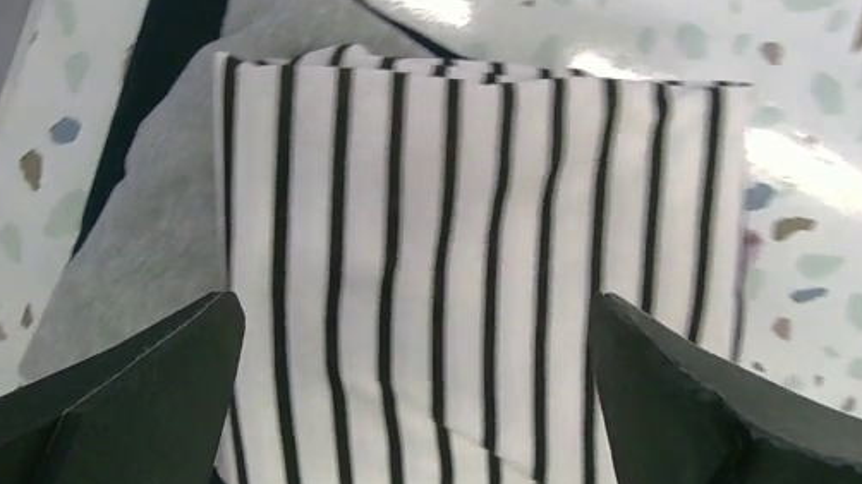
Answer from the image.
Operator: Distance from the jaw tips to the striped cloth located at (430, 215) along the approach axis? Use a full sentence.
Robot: The gripper's remaining advance to be level with the striped cloth located at (430, 215) is 8.6 centimetres.
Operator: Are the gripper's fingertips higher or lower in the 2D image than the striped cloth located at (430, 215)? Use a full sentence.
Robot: In the 2D image, the gripper's fingertips appear lower than the striped cloth located at (430, 215).
